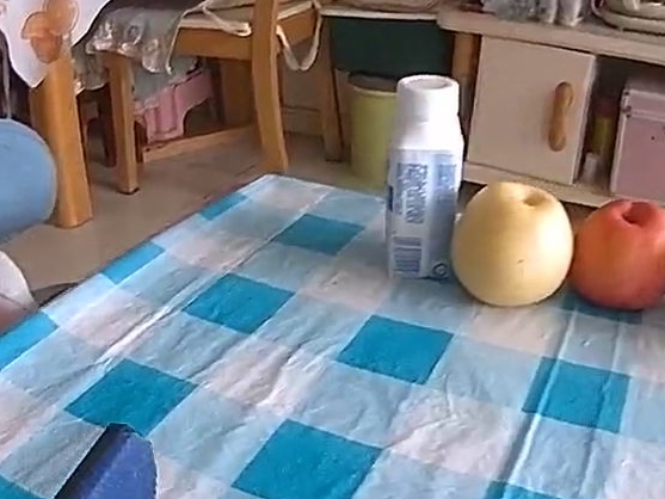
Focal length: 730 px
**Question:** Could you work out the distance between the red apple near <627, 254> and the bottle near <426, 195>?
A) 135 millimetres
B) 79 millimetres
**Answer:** A

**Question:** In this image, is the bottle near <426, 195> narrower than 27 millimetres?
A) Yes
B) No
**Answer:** B

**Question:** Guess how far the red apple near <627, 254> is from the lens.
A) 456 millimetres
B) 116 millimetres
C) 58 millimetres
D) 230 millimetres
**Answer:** A

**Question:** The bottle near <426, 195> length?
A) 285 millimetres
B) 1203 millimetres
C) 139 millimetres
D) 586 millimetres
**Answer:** C

